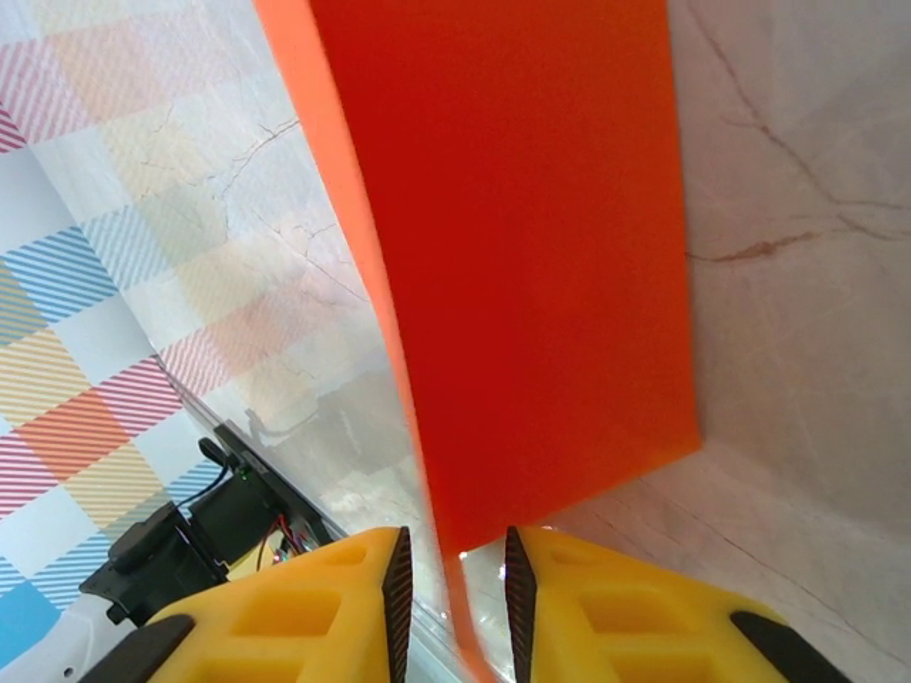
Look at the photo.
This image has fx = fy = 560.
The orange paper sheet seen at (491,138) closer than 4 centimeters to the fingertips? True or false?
false
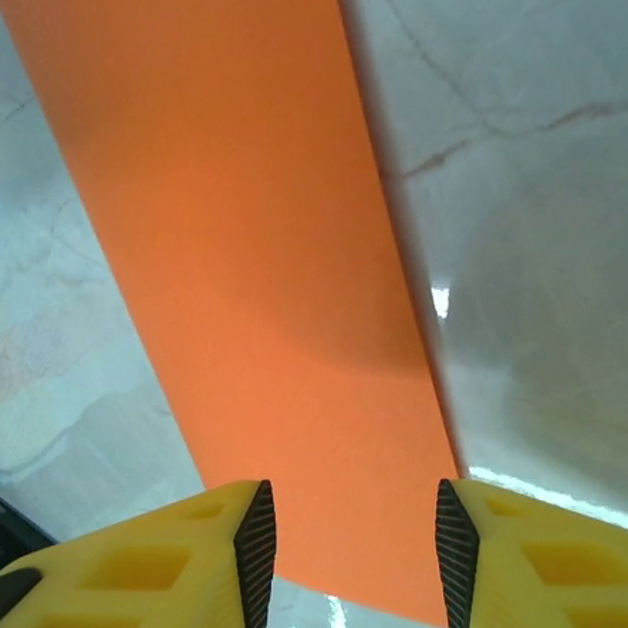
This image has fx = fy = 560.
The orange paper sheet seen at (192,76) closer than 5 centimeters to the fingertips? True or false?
false
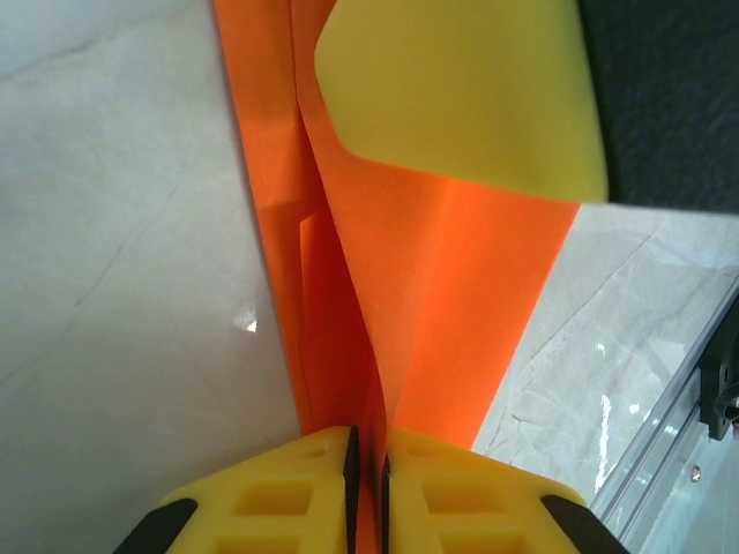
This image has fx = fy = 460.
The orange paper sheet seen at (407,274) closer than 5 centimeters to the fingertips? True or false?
true
